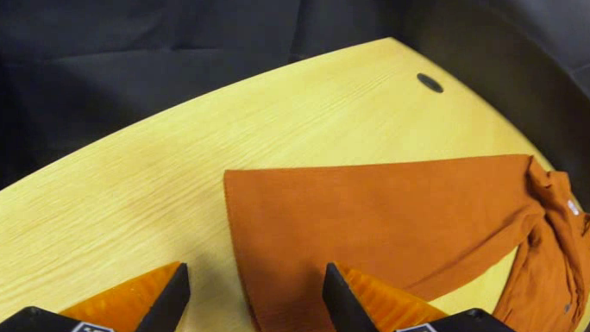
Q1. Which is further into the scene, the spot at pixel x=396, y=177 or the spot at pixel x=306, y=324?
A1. the spot at pixel x=396, y=177

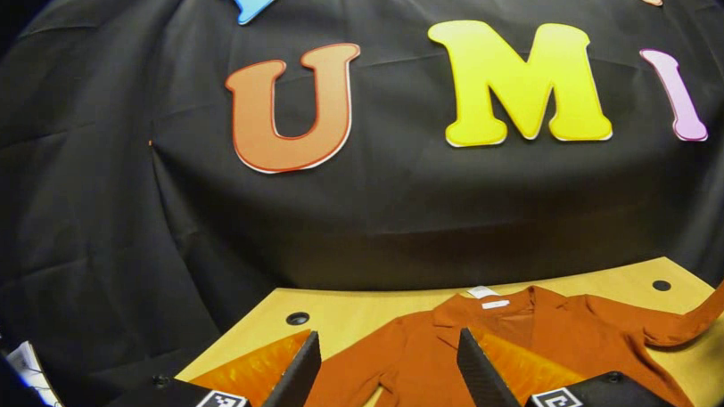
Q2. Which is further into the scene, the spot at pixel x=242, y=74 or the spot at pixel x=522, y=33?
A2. the spot at pixel x=242, y=74

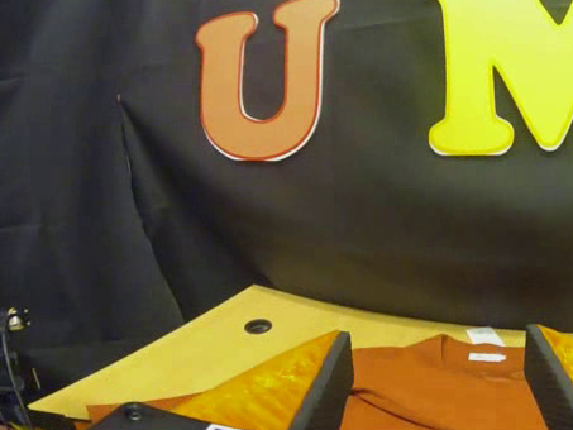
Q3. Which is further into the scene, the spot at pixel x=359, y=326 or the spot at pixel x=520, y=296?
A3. the spot at pixel x=359, y=326

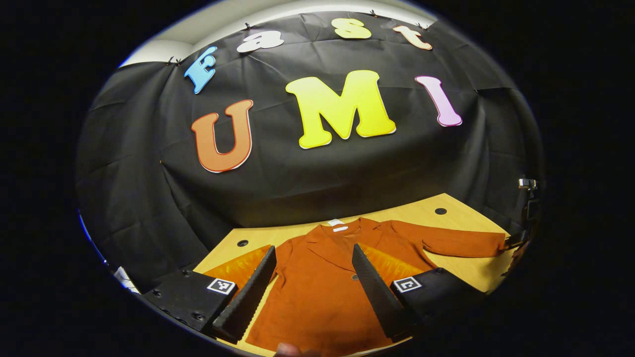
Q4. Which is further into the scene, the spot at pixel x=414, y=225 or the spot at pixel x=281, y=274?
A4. the spot at pixel x=414, y=225

